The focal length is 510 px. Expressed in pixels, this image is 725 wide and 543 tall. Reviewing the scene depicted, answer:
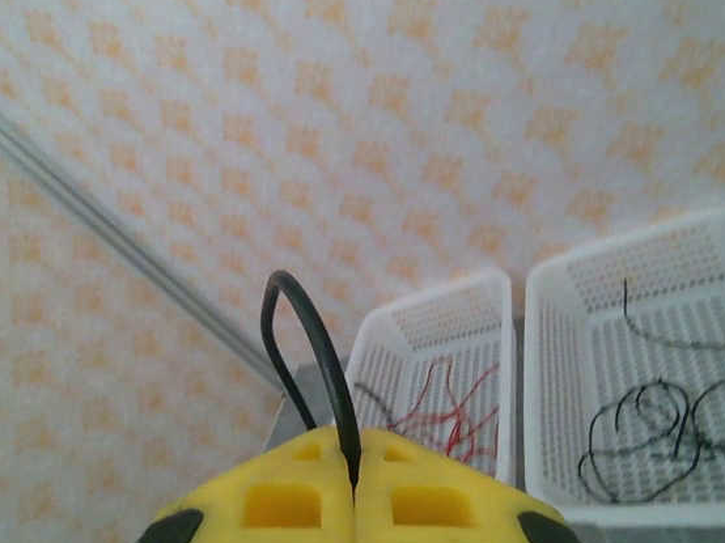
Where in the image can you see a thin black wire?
(317, 347)

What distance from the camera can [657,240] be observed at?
0.620 meters

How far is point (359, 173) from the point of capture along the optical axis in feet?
2.274

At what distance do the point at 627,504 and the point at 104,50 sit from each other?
0.818 meters

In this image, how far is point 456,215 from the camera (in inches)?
27.55

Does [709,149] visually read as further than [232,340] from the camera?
No

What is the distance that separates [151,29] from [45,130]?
0.996ft

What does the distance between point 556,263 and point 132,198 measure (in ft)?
2.218

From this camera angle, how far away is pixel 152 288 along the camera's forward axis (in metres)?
0.945

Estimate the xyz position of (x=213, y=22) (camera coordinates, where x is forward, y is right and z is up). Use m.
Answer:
(0.592, -0.175, 0.292)

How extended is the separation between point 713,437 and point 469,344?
0.353 m

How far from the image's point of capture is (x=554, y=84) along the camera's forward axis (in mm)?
542

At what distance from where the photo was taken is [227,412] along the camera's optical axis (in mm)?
1001

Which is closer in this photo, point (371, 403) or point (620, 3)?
point (620, 3)

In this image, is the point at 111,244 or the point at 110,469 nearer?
the point at 110,469

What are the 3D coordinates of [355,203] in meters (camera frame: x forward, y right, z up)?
(0.734, -0.010, 0.098)

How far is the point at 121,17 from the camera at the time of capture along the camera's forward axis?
619mm

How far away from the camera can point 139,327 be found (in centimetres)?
90.8
